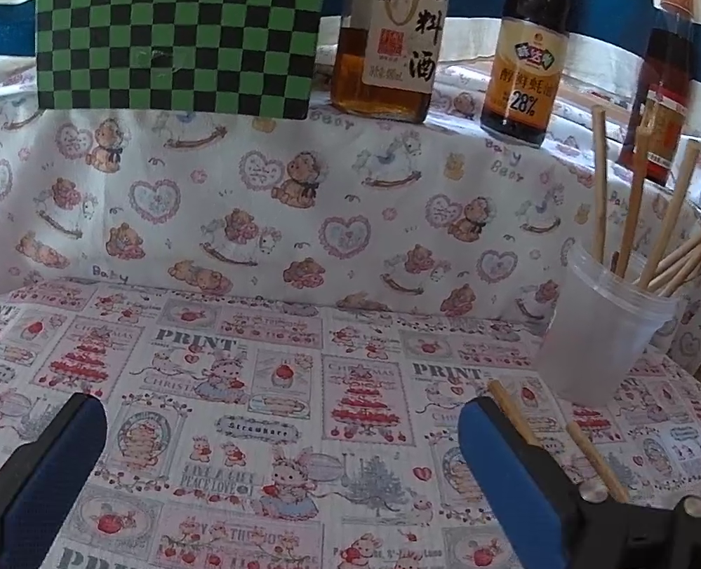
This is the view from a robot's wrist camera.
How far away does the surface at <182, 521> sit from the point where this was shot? Approximately 16.3 cm
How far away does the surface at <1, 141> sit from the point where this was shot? Approximately 22.1 cm
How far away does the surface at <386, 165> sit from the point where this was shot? Approximately 28.4 cm
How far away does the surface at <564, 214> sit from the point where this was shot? Approximately 32.5 cm
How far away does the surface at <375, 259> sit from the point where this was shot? Approximately 31.6 cm
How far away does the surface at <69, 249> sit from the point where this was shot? Approximately 27.5 cm
